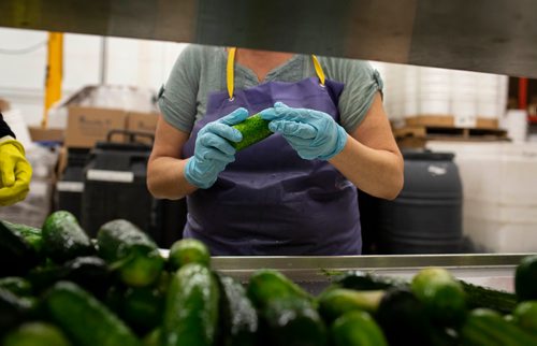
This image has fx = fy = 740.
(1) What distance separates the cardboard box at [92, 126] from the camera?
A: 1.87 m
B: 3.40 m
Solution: B
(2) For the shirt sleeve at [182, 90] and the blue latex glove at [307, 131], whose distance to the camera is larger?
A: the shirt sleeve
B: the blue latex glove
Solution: A
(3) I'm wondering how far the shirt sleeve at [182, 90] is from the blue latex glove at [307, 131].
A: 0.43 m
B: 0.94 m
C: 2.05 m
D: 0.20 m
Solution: A
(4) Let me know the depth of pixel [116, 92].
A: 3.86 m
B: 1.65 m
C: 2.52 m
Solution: A
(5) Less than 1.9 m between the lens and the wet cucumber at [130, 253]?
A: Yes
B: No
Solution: A
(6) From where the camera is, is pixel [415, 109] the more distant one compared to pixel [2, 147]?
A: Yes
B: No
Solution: A
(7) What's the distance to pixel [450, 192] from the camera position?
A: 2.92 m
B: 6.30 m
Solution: A
